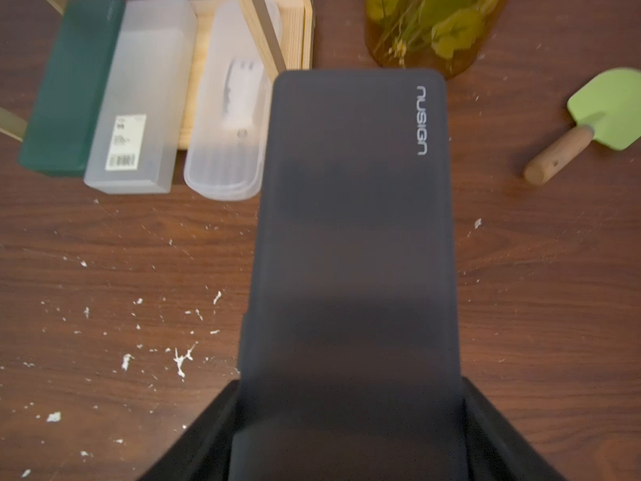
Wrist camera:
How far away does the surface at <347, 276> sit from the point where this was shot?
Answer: 9.6cm.
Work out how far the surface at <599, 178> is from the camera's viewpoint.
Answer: 26.4cm.
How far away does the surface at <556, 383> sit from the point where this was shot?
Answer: 23.0cm.
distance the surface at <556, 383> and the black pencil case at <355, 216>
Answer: 27.0cm.
